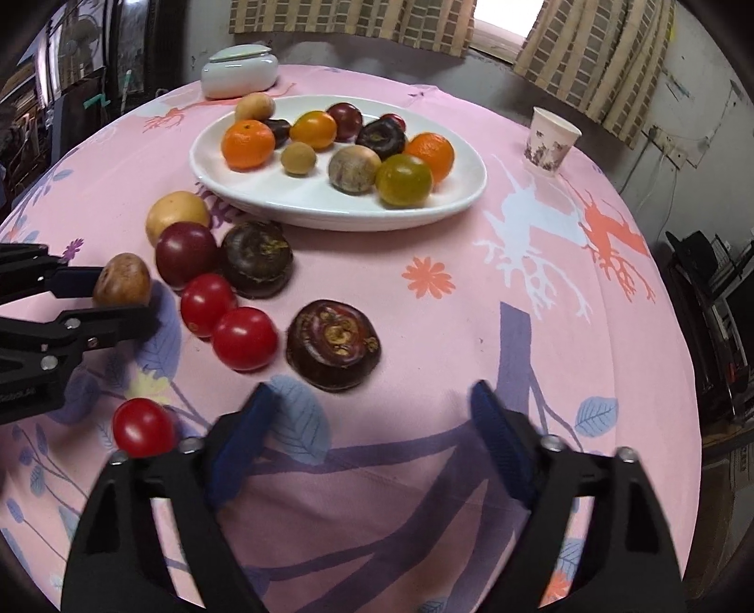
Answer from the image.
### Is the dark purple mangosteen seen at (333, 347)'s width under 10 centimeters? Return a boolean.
true

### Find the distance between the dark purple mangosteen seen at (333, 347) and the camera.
approx. 11.9 centimeters

